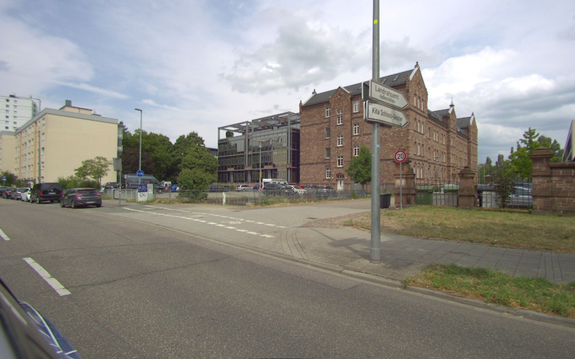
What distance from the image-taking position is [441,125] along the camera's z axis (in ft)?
206

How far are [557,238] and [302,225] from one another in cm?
728

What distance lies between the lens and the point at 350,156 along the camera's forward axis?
53.7 metres

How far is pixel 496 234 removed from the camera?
837 centimetres

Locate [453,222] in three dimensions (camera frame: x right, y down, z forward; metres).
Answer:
(6.03, 1.52, 10.55)

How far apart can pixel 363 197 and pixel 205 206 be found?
20.1 meters

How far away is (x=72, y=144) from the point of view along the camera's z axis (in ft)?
195

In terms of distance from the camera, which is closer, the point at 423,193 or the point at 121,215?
the point at 121,215

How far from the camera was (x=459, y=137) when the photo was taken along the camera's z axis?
75.0 m

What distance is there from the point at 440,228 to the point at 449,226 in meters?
0.40

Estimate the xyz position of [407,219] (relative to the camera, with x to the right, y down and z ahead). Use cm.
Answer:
(504, 164, 1215)

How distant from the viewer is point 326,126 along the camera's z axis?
5761 centimetres

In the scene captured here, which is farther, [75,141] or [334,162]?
[75,141]

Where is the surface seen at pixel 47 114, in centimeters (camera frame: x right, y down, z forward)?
(-4449, -1179, 5652)

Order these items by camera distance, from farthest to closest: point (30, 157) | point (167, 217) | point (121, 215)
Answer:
point (30, 157), point (121, 215), point (167, 217)

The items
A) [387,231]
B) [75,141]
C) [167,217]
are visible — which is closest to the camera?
[387,231]

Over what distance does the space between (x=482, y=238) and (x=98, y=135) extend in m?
71.5

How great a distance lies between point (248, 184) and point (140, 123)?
45.8 m

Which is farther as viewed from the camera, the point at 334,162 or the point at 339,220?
the point at 334,162

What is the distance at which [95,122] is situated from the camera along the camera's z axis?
205 feet

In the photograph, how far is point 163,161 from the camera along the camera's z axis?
71.7 m

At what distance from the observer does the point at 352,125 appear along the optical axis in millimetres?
53671

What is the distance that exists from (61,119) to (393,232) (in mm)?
68721
